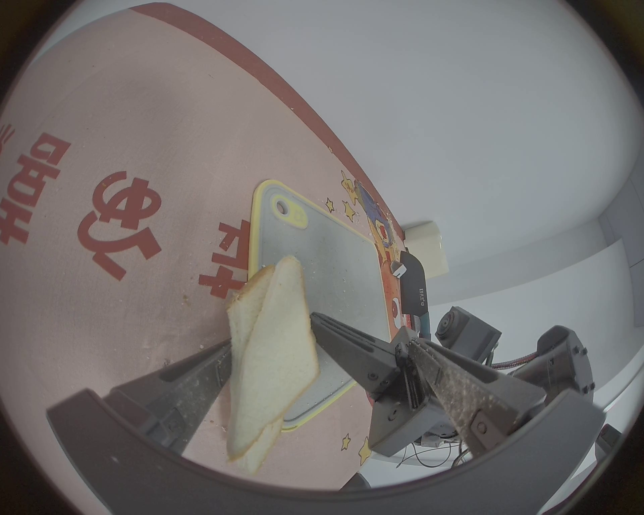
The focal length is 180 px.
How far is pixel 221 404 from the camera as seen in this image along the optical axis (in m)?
0.07

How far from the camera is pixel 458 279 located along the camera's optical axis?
48.45 inches

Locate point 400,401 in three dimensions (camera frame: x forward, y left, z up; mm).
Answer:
(84, -49, -91)

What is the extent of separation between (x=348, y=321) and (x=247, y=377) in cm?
13.8

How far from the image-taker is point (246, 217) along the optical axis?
12.0cm

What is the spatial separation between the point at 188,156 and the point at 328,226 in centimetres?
15.8

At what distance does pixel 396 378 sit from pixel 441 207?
0.73 metres

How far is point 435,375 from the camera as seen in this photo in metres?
0.06

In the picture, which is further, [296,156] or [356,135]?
[356,135]

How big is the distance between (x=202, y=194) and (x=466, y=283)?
65.86 inches

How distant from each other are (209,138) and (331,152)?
0.816 feet

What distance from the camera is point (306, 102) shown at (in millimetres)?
278

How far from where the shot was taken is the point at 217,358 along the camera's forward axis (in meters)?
0.07

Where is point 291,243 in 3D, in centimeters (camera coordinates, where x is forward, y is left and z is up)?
(14.9, 2.7, 1.2)

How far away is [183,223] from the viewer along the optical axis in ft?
0.27

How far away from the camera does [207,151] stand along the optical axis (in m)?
0.10

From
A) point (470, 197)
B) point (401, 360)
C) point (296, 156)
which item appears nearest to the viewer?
point (401, 360)

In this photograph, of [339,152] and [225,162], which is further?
[339,152]

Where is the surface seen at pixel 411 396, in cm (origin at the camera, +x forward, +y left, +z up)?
(8.1, -5.3, -8.4)

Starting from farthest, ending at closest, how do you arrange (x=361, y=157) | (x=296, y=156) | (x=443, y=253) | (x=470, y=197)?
(x=443, y=253), (x=470, y=197), (x=361, y=157), (x=296, y=156)

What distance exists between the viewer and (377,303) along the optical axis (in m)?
0.27

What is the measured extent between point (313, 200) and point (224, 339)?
16.7 centimetres

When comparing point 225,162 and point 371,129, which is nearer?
point 225,162
